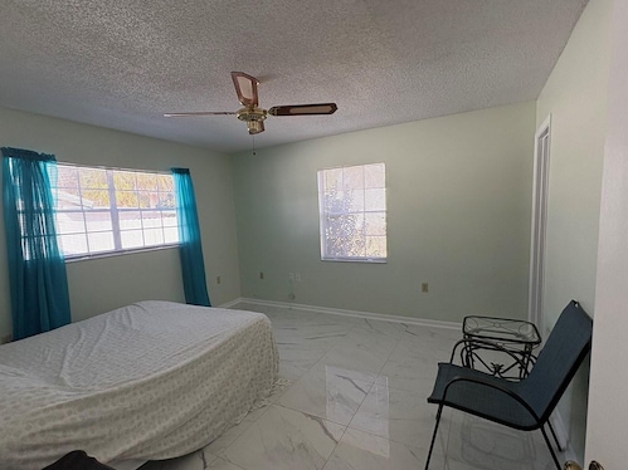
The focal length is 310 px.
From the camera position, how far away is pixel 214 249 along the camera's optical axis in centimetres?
463

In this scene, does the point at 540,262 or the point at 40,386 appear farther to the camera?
the point at 540,262

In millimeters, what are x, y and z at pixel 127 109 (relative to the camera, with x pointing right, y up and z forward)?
(-1671, 1108, 2757)

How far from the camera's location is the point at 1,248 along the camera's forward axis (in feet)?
8.25

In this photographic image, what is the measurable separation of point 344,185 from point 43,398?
3.60 metres

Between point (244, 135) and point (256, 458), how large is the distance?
3295mm

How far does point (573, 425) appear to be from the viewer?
175cm

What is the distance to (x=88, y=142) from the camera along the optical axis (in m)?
3.14

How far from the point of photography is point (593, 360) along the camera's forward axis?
2.30 feet

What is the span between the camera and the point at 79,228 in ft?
10.2

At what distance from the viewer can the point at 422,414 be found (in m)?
2.17

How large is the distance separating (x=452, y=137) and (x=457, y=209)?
776mm

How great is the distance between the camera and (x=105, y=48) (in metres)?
1.79

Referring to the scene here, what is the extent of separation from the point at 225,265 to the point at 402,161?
295cm

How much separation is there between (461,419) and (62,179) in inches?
157

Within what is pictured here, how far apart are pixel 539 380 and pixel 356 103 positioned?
2.50 meters

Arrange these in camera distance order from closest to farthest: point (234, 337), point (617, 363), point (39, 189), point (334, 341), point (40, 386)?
point (617, 363) < point (40, 386) < point (234, 337) < point (39, 189) < point (334, 341)

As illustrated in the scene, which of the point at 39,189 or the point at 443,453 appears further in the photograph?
the point at 39,189

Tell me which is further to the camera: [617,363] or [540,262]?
[540,262]

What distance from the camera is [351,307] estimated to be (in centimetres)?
424

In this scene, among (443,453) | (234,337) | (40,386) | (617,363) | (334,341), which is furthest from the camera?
(334,341)

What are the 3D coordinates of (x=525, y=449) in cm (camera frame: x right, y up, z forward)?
(123, -126, 186)

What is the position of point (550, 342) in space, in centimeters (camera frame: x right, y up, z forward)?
(131, -61, 181)
